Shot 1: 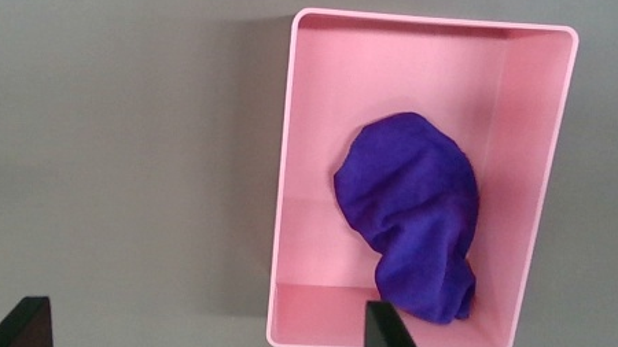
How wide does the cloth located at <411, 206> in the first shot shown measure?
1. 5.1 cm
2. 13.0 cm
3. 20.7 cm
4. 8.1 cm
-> 2
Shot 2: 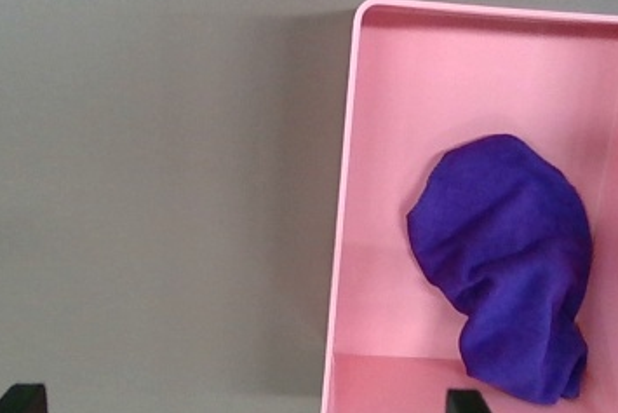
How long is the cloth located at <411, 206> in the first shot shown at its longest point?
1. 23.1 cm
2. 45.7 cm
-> 1
